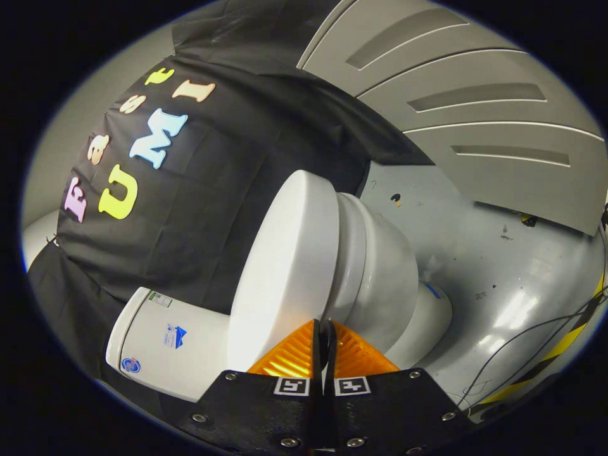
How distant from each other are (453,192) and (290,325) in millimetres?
542

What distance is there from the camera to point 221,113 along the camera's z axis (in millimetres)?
853

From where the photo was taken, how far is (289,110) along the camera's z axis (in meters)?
0.901

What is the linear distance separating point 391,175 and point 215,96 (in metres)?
1.029

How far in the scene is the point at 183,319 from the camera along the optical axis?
14.36 inches

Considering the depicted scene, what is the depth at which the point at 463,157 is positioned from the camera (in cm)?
23.3

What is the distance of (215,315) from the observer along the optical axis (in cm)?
43.3

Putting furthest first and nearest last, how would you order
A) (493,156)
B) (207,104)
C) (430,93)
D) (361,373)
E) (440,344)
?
(207,104), (440,344), (493,156), (430,93), (361,373)

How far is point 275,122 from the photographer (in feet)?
2.967

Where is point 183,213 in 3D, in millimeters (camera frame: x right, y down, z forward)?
(-597, -89, 905)

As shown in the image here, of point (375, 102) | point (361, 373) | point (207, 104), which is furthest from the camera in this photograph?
point (207, 104)

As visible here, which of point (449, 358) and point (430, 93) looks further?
point (449, 358)

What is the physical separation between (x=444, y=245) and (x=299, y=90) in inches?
39.36

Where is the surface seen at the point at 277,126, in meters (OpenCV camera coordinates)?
(-0.143, -0.575, 0.909)

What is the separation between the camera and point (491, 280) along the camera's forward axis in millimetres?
270

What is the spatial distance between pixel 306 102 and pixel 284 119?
0.489 feet

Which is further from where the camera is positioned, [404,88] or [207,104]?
[207,104]

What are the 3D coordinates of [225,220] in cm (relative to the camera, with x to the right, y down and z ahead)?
(-37.6, -4.5, 93.8)

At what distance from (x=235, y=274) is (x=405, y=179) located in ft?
2.956

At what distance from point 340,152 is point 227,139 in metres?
0.574

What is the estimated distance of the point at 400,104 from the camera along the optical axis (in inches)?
8.37

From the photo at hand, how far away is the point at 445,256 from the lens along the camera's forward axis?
401mm

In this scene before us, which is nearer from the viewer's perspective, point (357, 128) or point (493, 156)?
point (493, 156)
